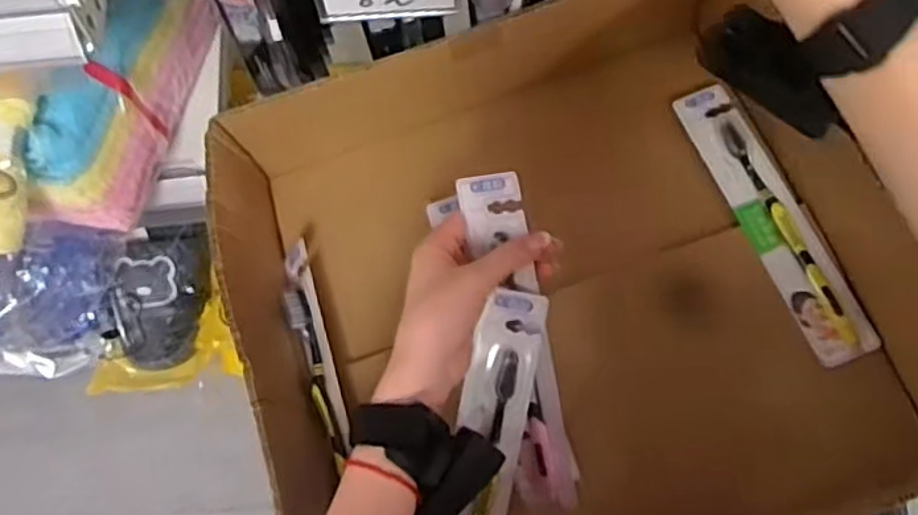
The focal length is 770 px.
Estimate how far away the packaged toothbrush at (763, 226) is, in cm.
57.8
